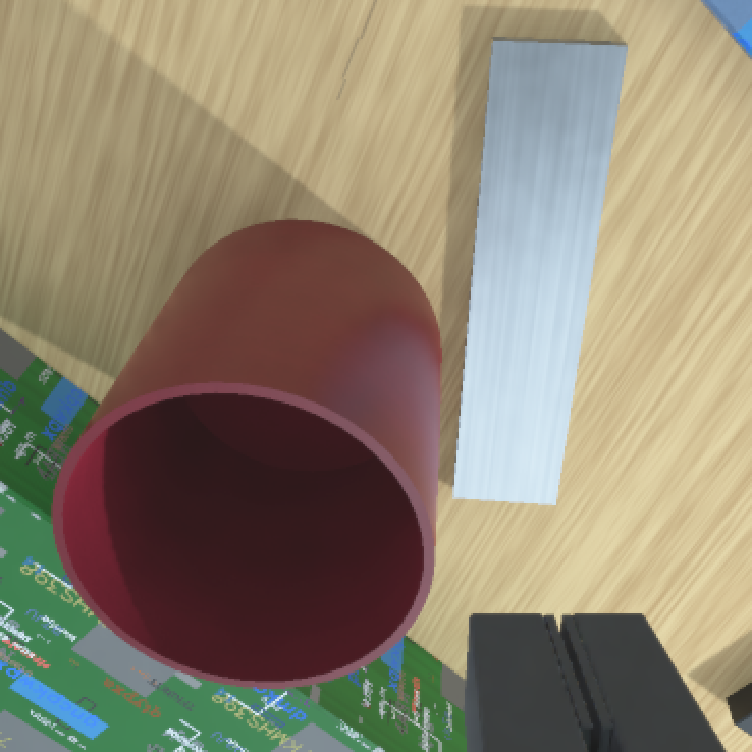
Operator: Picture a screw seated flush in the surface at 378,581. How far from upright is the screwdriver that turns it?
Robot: 90 degrees.
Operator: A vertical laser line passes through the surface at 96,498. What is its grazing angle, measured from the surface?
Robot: 0 degrees.
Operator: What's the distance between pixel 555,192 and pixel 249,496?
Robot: 0.096 meters.
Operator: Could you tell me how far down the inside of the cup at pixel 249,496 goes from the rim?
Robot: 0.069 meters.
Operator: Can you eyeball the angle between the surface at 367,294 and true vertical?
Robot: 0 degrees.
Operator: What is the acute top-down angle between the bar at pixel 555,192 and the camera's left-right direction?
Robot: 88 degrees.
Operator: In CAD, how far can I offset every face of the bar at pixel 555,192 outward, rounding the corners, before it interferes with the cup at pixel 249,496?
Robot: 0.005 meters.
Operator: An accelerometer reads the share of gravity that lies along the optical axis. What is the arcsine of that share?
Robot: 61 degrees.
